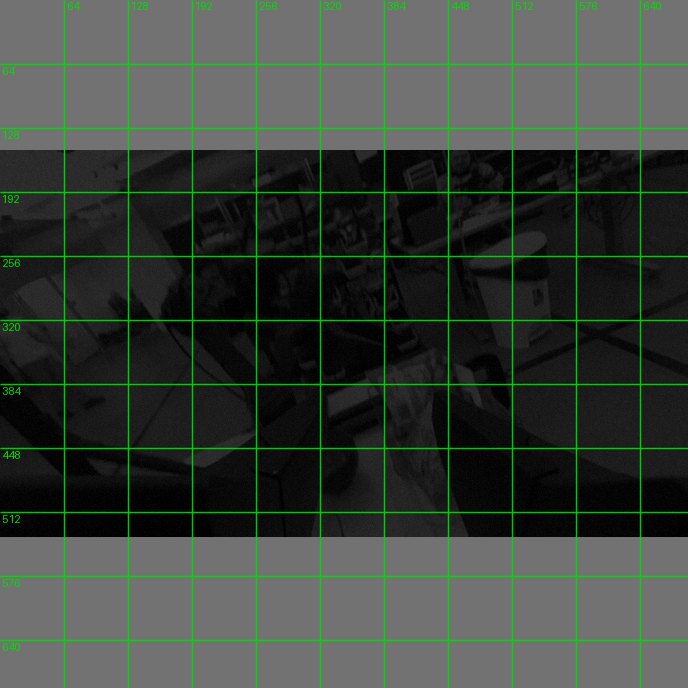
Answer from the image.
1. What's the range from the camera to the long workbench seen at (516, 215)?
Estimated at 1.98 m.
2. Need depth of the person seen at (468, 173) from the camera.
It's about 2.58 m away.
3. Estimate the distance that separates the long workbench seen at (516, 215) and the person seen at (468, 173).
Approximately 0.80 m.
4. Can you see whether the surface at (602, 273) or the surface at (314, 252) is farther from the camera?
I think the surface at (602, 273).
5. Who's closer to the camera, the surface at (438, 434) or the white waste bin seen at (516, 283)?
Closer: the surface at (438, 434)
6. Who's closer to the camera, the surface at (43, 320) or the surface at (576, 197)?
The surface at (576, 197) is nearer the lens.
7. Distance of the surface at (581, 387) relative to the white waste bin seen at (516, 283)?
~0.63 m
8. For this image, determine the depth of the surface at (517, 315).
It's roughly 2.01 m from the lens.
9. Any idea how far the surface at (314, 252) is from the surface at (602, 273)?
Roughly 2.09 m in a straight line.
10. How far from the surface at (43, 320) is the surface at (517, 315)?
Approximately 5.89 m.
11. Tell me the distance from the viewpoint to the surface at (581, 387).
Close to 1.65 m.
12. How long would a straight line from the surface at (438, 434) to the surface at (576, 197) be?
~4.57 m
